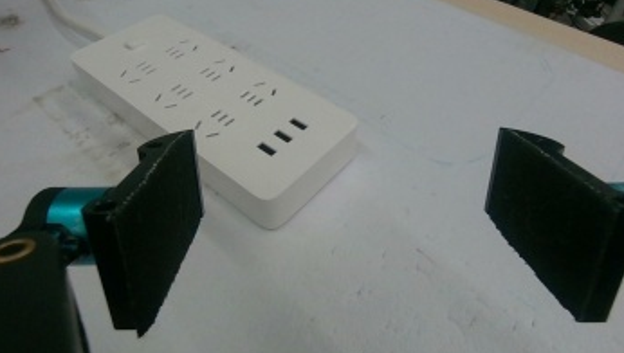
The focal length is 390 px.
**Question:** Which has the lower depth value, the strip at (211,108) or the spot at pixel (192,321)?
**Answer:** The spot at pixel (192,321).

**Question:** The spot at pixel (85,135) or the spot at pixel (323,45), which one's closer?
**Answer:** The spot at pixel (85,135).

**Question:** Tell me how far into the scene the spot at pixel (509,103) sits, measured from the camera.
**Answer:** About 11.9 inches.

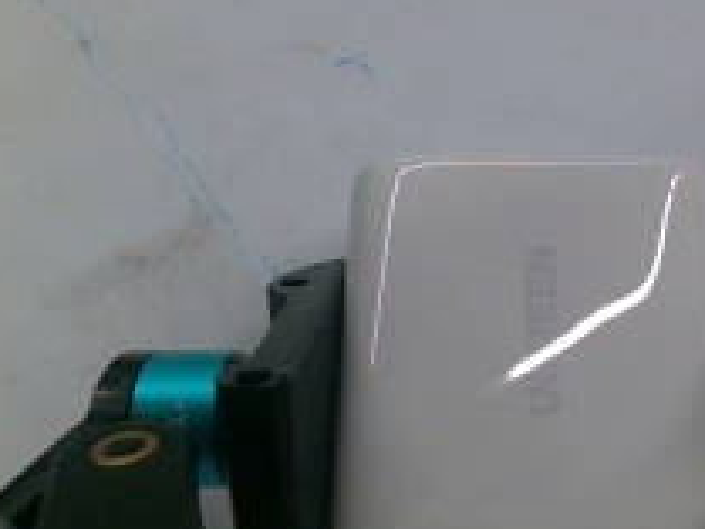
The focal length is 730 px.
**Question:** Which has the lower depth value, the charger at (541,362) or the spot at pixel (305,200)?
**Answer:** The charger at (541,362).

**Question:** The spot at pixel (541,507) or the spot at pixel (106,45), which one's closer?
**Answer:** The spot at pixel (541,507).

**Question:** Tell me how far into the scene the mat at (89,109) sits, measured from the camera.
**Answer:** About 5.7 inches.

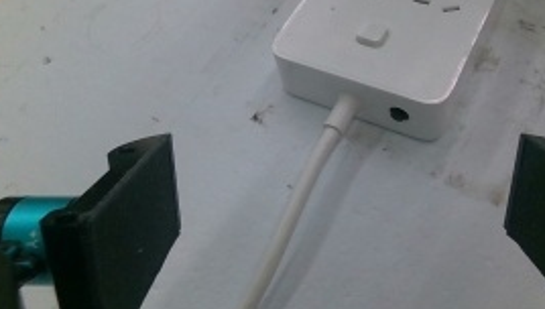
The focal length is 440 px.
**Question:** Which has the lower depth value, the spot at pixel (78,175) or the spot at pixel (316,299)?
**Answer:** The spot at pixel (316,299).

**Question:** The spot at pixel (436,25) or the spot at pixel (62,70), which one's closer?
**Answer:** The spot at pixel (436,25).

**Question:** Tell me how far into the scene the spot at pixel (460,118) sits, measured from the camera.
**Answer:** About 7.9 inches.

